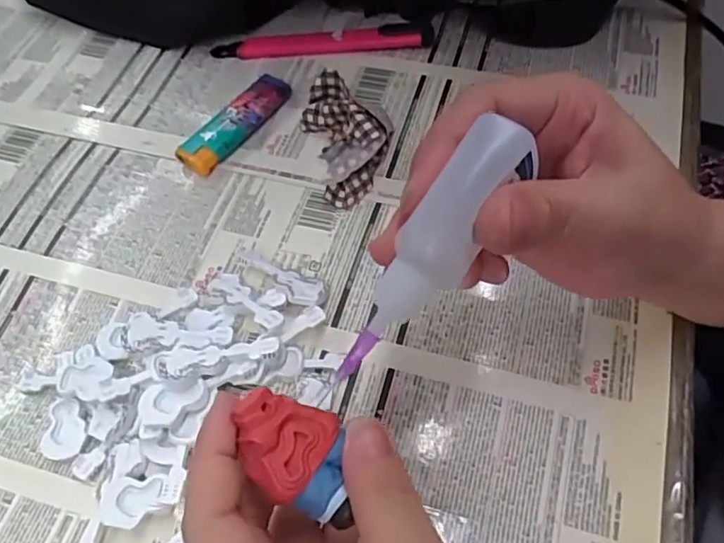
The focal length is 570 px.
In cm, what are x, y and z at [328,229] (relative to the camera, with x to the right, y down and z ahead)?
(-1.7, -2.2, 29.6)

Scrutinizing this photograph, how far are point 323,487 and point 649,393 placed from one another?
0.155 m

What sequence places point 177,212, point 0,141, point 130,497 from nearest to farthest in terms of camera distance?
point 130,497, point 177,212, point 0,141

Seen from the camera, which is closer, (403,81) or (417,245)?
(417,245)

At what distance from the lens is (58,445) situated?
24.6 cm

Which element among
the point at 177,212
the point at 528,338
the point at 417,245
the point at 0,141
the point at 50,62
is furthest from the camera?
the point at 50,62

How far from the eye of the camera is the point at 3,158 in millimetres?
338

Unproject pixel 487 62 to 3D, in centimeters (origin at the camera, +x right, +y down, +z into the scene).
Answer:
(7.9, -13.0, 35.7)

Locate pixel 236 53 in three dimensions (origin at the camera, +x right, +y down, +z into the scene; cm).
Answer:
(-8.0, -14.0, 37.1)

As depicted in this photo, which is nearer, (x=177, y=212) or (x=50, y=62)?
(x=177, y=212)

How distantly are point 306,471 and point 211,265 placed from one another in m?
0.148

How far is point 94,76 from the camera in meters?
0.373

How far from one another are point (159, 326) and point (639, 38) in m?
0.338

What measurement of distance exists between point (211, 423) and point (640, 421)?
0.178 m

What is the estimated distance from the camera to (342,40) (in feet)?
1.186

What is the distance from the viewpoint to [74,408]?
25.3 centimetres

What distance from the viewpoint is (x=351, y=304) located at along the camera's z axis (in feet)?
0.887

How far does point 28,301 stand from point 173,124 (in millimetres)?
129

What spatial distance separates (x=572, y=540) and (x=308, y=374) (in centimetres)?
12.6

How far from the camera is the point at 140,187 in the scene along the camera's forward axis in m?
0.318

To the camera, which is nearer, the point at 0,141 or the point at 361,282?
the point at 361,282

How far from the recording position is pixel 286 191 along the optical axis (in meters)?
0.311

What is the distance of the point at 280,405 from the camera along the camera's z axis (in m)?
0.177
